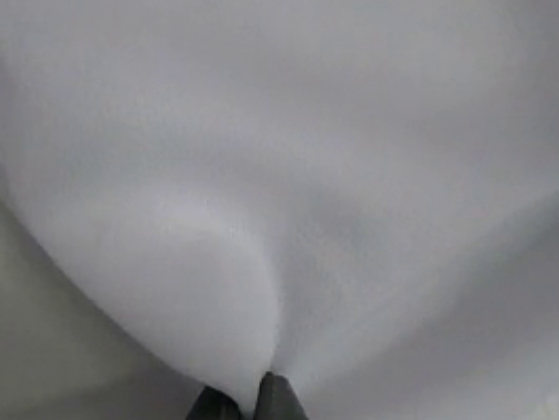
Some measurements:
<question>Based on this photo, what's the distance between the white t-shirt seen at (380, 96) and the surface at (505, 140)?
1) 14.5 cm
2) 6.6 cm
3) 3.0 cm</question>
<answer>3</answer>
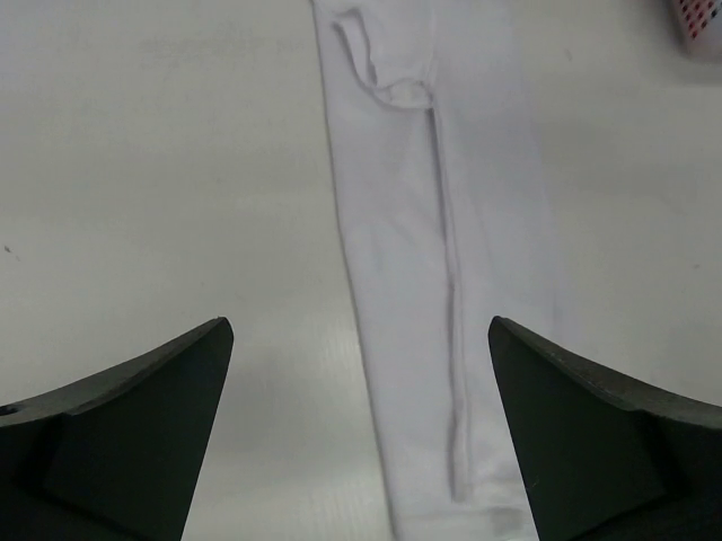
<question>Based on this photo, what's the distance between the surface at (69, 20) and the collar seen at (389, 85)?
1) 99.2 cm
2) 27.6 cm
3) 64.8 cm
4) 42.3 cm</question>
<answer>2</answer>
